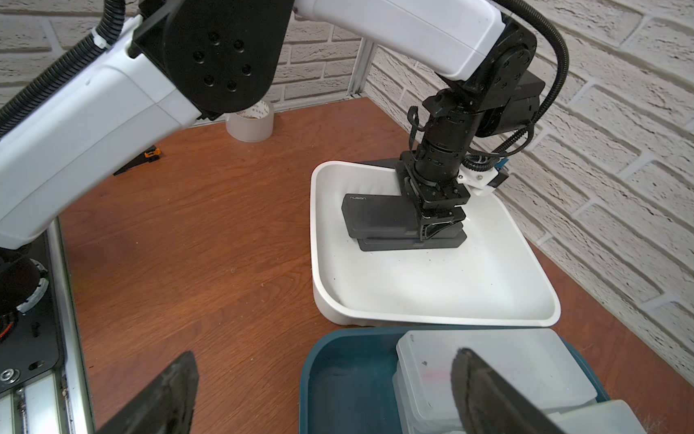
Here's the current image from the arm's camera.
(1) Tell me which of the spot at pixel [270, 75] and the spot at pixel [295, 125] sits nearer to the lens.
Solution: the spot at pixel [270, 75]
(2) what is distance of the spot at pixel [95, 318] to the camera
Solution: around 11.4 inches
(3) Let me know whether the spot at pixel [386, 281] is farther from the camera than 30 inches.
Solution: no
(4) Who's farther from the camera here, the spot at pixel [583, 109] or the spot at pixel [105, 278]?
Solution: the spot at pixel [583, 109]
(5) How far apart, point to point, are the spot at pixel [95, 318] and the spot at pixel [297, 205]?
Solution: around 11.7 inches
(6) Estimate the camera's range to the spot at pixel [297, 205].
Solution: around 18.7 inches
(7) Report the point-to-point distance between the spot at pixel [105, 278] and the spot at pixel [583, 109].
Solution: around 29.8 inches
